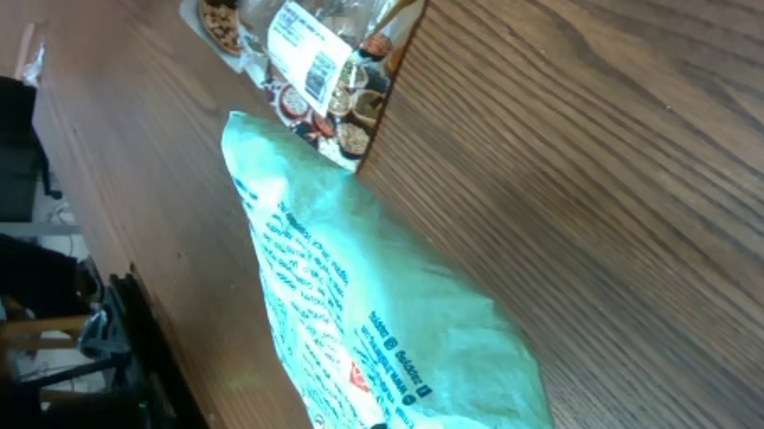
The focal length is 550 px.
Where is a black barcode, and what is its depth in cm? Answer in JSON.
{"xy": [320, 73], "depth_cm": 27.0}
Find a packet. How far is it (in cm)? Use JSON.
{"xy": [403, 352], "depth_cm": 9.0}
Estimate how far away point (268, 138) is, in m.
0.142
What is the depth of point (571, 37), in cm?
21.1
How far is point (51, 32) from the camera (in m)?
0.689
